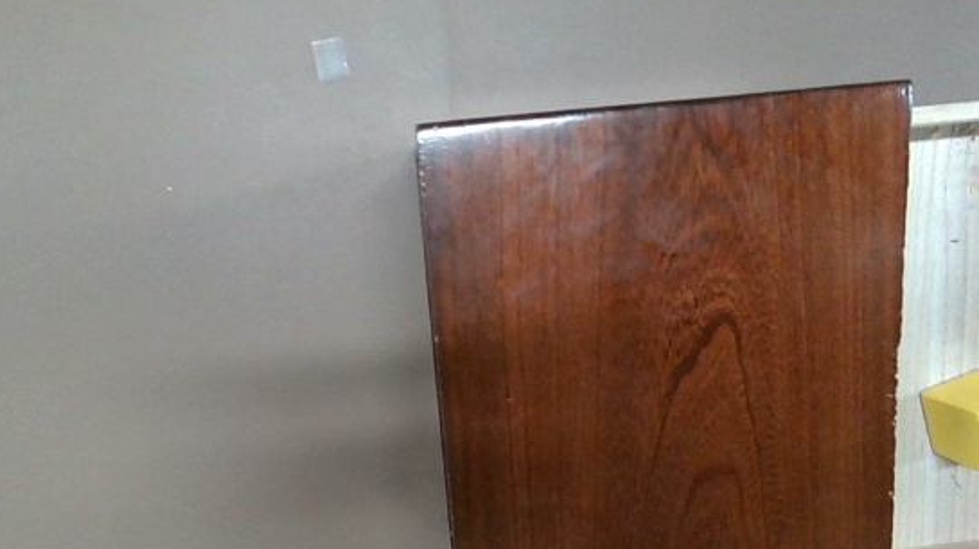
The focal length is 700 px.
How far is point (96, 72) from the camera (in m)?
0.546
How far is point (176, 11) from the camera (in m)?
0.538
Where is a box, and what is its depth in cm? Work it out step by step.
Location: (665, 383)
Endpoints: (440, 414), (895, 373)
Size in pixels = √((895 − 440)² + (414 − 373)²) = 457 px
Actual size ≈ 25.4 cm
Distance from the camera = focal length × actual size / size in pixels = 700 × 25.4 / 457 = 38.9 cm
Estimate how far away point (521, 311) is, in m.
0.374
